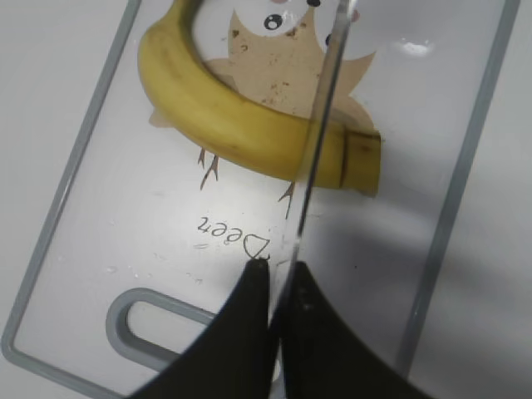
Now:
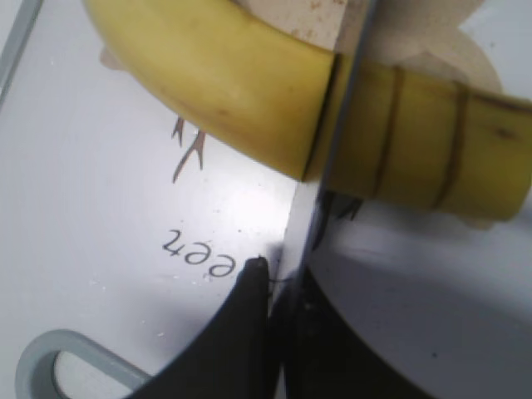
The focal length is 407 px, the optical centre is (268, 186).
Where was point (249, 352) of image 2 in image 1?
on the gripper
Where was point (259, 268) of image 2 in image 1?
on the gripper
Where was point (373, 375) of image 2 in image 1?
on the gripper
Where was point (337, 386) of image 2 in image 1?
on the gripper
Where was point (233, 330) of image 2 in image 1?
on the gripper
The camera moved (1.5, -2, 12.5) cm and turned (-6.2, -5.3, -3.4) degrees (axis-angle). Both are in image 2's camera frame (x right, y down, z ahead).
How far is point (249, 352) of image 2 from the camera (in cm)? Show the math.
Same point in image 1: it moves with the camera, so can't triangulate
Depth by eye ≈ 7.5 cm
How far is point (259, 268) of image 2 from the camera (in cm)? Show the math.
Same point in image 1: it moves with the camera, so can't triangulate
Depth by eye ≈ 11.4 cm
